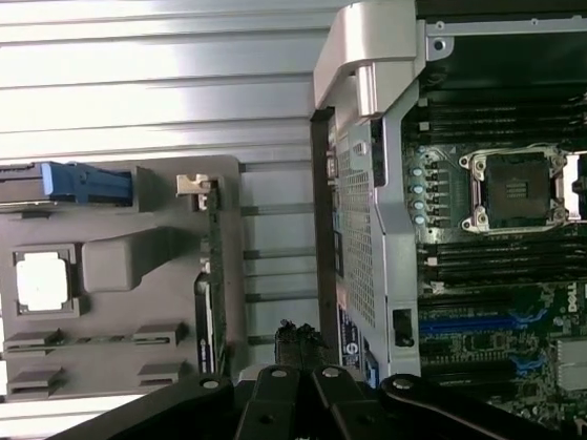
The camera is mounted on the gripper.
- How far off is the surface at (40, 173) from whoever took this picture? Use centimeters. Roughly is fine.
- roughly 22 cm
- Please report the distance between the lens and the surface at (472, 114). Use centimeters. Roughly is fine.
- roughly 37 cm
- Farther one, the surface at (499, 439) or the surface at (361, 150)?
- the surface at (361, 150)
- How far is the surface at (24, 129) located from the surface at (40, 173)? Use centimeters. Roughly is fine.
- roughly 20 cm
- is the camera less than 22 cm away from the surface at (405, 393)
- yes
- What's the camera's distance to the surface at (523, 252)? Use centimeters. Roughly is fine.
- roughly 38 cm
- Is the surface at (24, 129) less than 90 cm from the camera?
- yes
